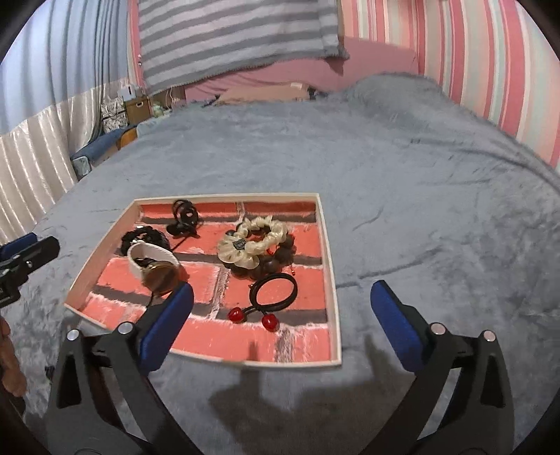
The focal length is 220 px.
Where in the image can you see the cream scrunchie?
(256, 238)

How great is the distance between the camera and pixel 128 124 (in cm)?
152.2

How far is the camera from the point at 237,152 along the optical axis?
547 millimetres

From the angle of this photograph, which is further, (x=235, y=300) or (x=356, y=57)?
(x=356, y=57)

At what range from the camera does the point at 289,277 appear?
0.24 metres

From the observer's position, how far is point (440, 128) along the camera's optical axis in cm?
47.0

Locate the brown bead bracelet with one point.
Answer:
(280, 260)

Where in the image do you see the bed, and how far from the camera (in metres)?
(403, 182), 0.393 metres

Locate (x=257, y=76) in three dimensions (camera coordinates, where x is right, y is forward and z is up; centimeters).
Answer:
(-17.8, 140.7, 114.2)

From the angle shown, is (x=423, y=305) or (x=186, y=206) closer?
(x=423, y=305)

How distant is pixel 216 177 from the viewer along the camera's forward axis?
17.58 inches

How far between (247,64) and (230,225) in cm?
160.2

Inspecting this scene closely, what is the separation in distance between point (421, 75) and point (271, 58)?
117.1cm

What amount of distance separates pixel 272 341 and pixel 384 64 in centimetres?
191.0

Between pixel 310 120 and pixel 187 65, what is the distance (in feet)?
4.48

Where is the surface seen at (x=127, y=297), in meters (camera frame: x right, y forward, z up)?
(-0.196, 0.215, -0.096)

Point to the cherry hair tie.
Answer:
(273, 298)

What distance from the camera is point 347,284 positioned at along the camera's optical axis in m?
0.23

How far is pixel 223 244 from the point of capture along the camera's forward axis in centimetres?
25.3

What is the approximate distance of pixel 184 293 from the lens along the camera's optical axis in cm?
9.9

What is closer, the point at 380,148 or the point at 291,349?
the point at 291,349
